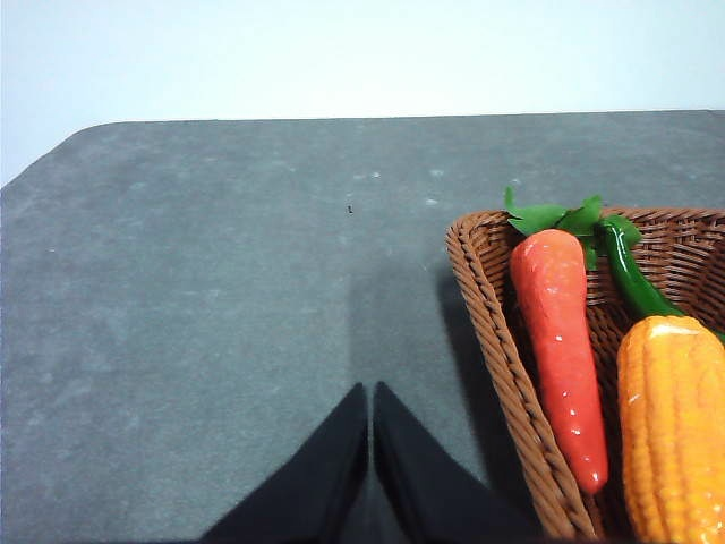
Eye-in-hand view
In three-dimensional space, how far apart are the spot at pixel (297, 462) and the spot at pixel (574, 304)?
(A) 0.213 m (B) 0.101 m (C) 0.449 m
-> A
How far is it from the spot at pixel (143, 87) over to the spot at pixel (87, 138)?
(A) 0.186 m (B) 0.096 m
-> B
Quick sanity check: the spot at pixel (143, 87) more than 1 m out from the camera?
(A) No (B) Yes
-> A
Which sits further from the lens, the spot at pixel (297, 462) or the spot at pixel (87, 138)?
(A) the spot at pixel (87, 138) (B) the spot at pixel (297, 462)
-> A
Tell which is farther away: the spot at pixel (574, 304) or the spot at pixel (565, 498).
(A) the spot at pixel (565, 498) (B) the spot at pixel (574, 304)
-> B
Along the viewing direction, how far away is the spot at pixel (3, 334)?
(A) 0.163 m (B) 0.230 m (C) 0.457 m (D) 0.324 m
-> D
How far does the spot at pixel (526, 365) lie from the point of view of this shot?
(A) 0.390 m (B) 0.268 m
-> B
